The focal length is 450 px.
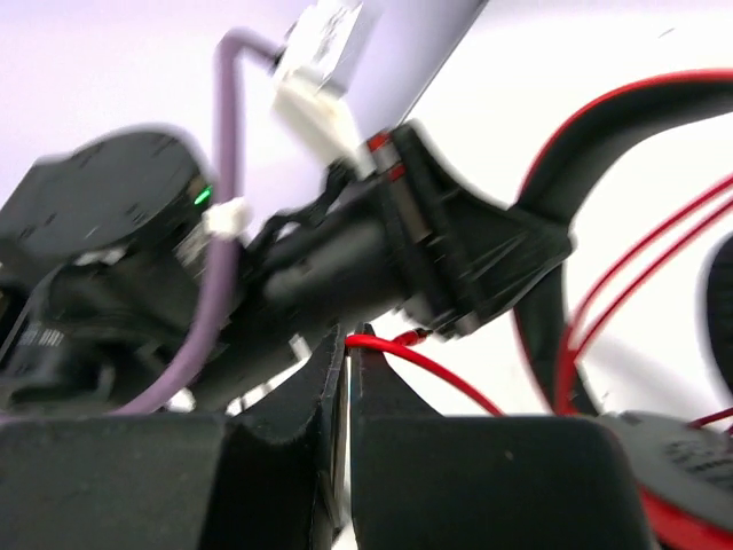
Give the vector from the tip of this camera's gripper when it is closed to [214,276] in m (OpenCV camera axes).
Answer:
(-0.045, -0.020, -0.002)

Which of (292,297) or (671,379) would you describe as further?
(671,379)

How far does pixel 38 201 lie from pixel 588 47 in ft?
1.805

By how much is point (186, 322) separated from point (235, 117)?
7.2cm

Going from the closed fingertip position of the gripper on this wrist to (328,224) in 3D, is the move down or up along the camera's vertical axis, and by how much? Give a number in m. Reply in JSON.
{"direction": "up", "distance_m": 0.043}

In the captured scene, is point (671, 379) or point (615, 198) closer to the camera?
point (671, 379)

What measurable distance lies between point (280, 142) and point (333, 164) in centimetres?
48.1

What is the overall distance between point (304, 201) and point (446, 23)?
367mm

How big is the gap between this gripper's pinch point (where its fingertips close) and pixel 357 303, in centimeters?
4.9

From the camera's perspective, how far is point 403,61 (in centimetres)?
70.2

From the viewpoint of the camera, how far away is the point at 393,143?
0.196m

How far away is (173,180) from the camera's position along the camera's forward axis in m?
0.136

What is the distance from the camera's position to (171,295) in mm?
148

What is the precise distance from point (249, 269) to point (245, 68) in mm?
506

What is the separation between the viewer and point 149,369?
172 millimetres

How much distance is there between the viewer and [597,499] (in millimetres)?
30

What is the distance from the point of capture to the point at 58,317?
0.476ft

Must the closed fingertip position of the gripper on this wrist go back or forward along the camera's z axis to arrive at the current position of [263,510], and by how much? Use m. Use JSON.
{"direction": "back", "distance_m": 0.105}

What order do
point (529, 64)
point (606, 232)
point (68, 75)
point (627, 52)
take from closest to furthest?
point (606, 232)
point (627, 52)
point (68, 75)
point (529, 64)

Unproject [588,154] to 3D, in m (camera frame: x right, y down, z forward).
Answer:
(0.101, -0.057, 0.207)

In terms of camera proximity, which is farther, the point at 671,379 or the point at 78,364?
the point at 671,379

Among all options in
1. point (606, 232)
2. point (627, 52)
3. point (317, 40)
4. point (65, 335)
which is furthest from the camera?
point (627, 52)

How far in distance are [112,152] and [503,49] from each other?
1.916 ft

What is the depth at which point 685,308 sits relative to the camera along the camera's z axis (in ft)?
1.016

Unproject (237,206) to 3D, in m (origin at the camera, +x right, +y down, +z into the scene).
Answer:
(-0.043, -0.024, 0.149)

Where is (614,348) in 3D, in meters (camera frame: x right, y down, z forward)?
(0.179, 0.051, 0.327)

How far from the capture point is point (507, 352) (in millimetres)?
381
